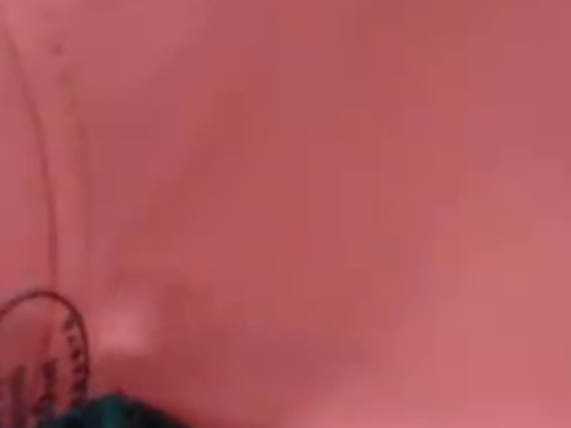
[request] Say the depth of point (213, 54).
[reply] approximately 10.6 cm
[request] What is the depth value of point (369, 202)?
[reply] approximately 11.4 cm
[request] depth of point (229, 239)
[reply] approximately 11.3 cm
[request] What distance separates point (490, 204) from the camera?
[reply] approximately 11.5 cm
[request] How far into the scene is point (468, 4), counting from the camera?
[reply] approximately 10.8 cm
